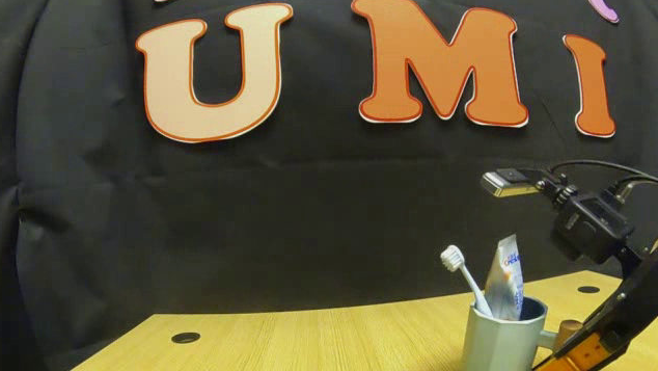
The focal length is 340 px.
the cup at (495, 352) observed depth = 26 cm.
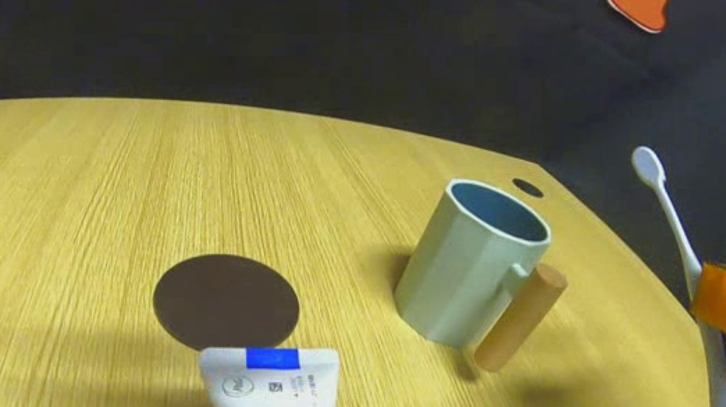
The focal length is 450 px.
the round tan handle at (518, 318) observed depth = 24 cm.
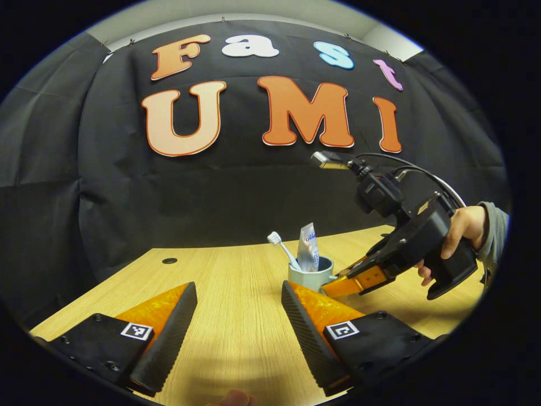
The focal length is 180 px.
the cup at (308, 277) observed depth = 28 cm.
